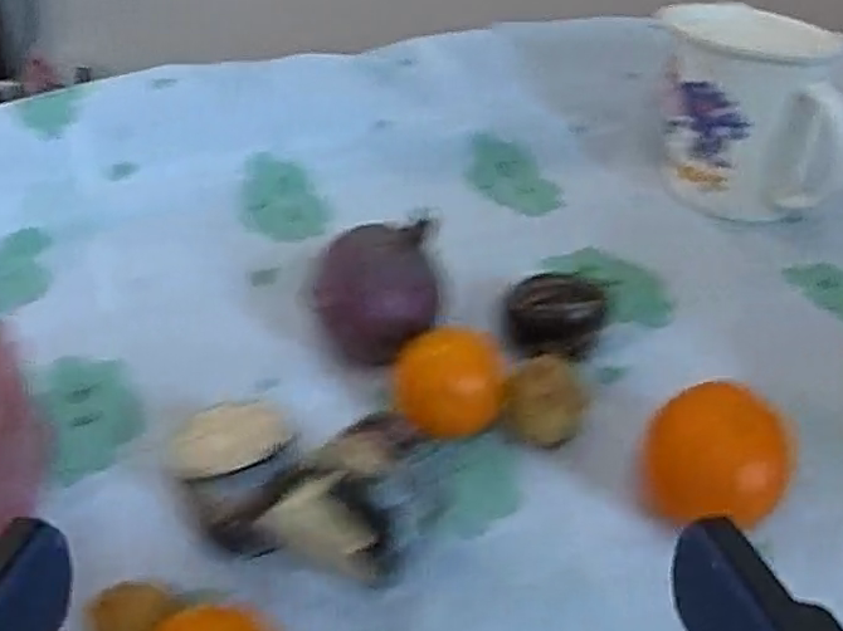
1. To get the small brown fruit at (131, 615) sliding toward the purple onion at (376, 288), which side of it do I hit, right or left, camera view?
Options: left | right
left
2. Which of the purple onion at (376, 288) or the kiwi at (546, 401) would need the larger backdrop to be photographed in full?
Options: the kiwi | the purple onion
the purple onion
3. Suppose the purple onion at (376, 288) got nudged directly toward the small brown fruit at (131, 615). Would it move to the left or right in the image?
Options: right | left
left
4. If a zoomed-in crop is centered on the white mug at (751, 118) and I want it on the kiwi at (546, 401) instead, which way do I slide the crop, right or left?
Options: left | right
left
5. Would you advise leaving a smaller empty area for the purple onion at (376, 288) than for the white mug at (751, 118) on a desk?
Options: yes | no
yes
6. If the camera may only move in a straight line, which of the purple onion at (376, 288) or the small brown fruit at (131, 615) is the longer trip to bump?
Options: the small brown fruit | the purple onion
the purple onion
